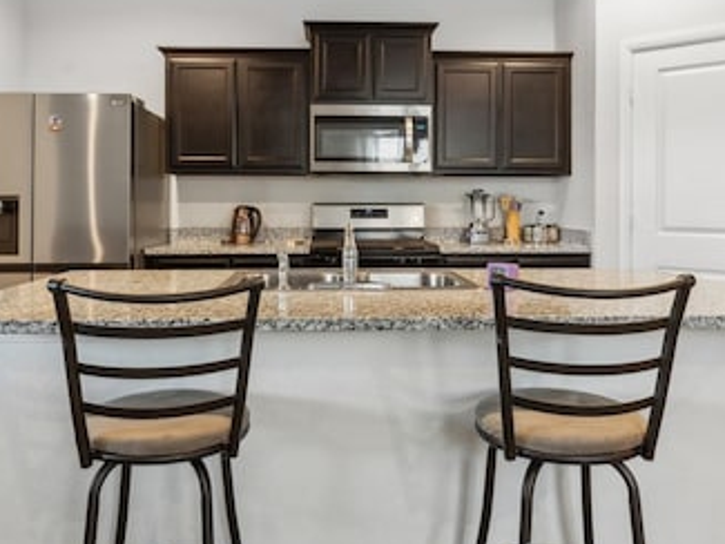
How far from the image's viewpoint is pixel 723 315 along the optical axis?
1787mm

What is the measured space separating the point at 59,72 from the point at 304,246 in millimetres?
2105

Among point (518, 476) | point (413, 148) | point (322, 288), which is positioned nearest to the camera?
point (518, 476)

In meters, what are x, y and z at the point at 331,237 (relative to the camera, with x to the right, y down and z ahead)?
(-0.21, -0.24, 4.60)

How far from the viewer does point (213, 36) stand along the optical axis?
4.63 metres

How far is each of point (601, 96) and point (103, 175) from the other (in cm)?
288

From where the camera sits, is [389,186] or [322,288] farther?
[389,186]

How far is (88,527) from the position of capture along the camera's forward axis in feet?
5.30

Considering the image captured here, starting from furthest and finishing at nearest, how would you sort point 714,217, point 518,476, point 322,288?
1. point 714,217
2. point 322,288
3. point 518,476

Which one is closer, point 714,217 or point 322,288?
point 322,288

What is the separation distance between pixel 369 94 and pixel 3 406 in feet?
9.92

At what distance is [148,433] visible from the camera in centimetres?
164

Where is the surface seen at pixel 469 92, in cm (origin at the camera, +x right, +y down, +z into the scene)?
(69, -118, 444)

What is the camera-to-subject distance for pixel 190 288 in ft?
7.43

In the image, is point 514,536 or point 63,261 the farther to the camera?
point 63,261

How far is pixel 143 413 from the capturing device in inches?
62.6

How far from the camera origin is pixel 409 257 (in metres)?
4.27

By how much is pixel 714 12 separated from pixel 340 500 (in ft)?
10.4

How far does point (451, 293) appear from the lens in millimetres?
2180

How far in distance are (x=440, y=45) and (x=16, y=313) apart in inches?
144

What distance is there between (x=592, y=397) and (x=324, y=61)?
10.2 feet

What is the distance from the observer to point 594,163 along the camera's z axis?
417 cm

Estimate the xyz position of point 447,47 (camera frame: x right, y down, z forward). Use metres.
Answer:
(0.59, -1.57, 4.72)
